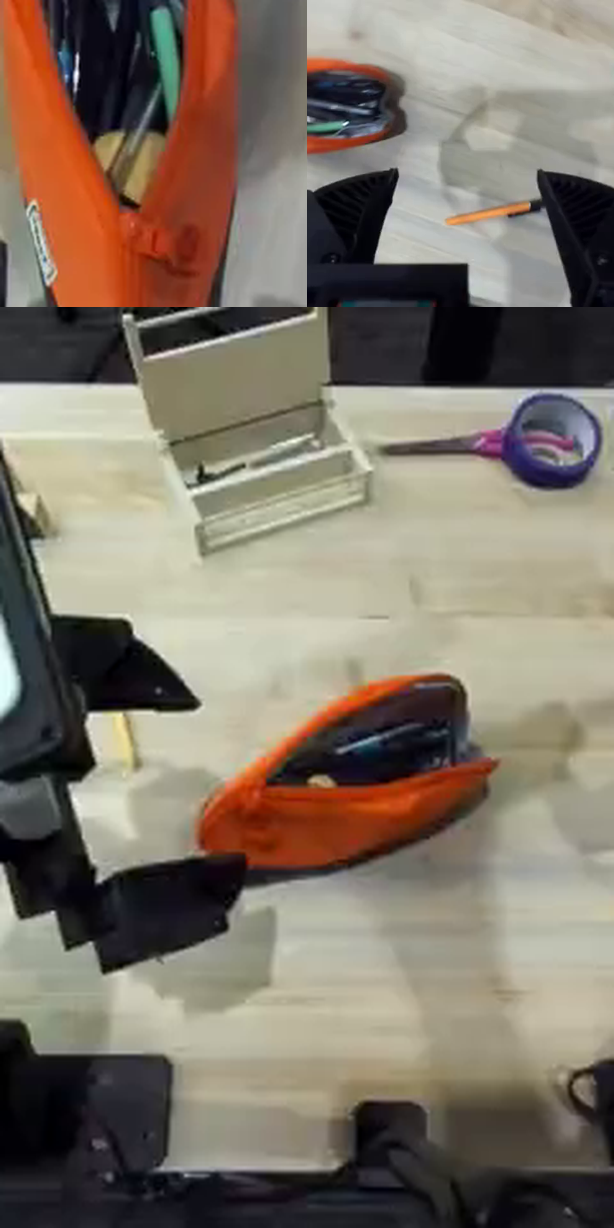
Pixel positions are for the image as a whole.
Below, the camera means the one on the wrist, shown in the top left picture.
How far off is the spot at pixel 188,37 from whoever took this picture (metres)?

From the lens, the spot at pixel 188,37 is about 0.299 metres away.

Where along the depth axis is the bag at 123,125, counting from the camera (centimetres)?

The distance between the lens and the bag at 123,125 is 34.3 centimetres.

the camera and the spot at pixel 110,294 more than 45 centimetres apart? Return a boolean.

false

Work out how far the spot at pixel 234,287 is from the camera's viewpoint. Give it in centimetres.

From the viewpoint of this photo, the spot at pixel 234,287 is 35.5 centimetres away.

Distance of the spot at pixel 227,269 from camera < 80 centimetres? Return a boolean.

true

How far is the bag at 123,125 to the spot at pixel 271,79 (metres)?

The actual distance between the bag at 123,125 and the spot at pixel 271,79 is close to 0.093 metres.

